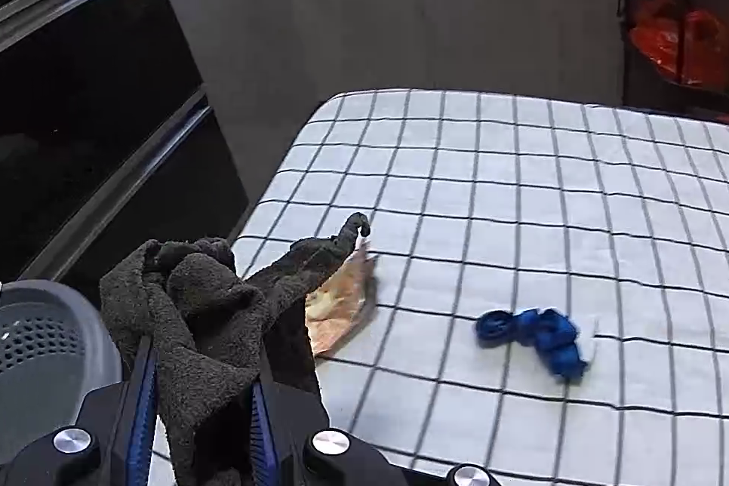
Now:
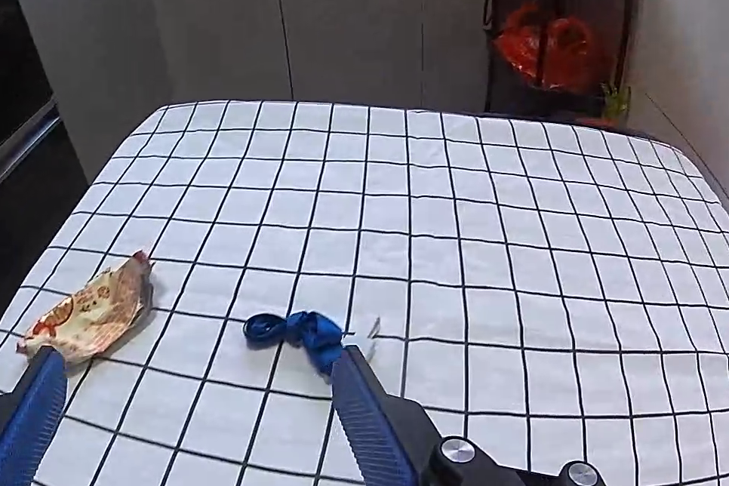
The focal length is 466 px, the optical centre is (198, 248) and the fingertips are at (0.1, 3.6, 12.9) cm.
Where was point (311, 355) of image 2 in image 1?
[543, 355]
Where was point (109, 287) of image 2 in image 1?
[330, 280]
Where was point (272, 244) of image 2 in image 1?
[485, 239]
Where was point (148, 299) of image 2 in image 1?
[371, 294]
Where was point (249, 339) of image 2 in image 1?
[480, 338]
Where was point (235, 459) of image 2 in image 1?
[476, 464]
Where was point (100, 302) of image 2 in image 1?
[320, 297]
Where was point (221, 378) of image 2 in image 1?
[455, 379]
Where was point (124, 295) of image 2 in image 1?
[351, 289]
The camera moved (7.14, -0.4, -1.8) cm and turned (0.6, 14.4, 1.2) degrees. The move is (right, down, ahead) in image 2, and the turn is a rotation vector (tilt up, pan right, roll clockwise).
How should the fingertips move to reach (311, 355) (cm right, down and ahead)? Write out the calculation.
Same point in image 1: (543, 355)
Lens distortion: too large to triangulate
Estimated depth ~ 25.9 cm
Right of the camera ~ 6.5 cm
Down from the camera ~ 6.2 cm
Offset = (right, down, depth) - fingertips = (6.5, 6.2, 25.9) - (0.1, 3.6, 12.9) = (6.4, 2.6, 13.0) cm
Would the fingertips close on that exact spot? no
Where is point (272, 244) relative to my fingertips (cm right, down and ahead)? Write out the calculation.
Same point in image 1: (485, 239)
Lens distortion: too large to triangulate
Estimated depth ~ 34.5 cm
Right of the camera = (x - centre x) * depth / focal length = (272 - 198) * 34.5 / 466 = 5.5 cm
Down from the camera = (y - centre y) * depth / focal length = (244 - 248) * 34.5 / 466 = -0.3 cm
Offset = (right, down, depth) - fingertips = (5.5, -0.3, 34.5) - (0.1, 3.6, 12.9) = (5.4, -3.9, 21.6) cm
Would the fingertips close on that exact spot? no
